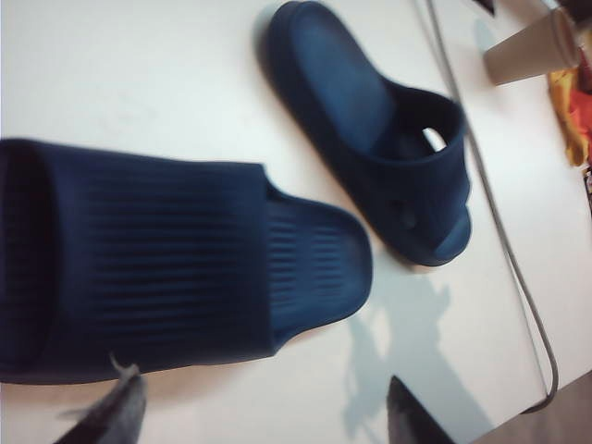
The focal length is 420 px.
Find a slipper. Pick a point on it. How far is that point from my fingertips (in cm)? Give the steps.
Where the fingertips would meet: pixel (262, 391), depth ≈ 9.5 cm
Slipper: pixel (163, 264), depth ≈ 17.5 cm
Forward = object depth - fingertip depth = 17.5 - 9.5 = 8.0 cm
Right of the fingertips ≈ -4.9 cm
Down from the fingertips ≈ -2.1 cm
Distance = √(forward² + right² + down²) = √(8.0² + (-4.9)² + (-2.1)²) = 9.6 cm
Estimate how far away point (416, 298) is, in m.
0.406
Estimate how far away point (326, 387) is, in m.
0.311
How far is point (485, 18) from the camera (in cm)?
61.9
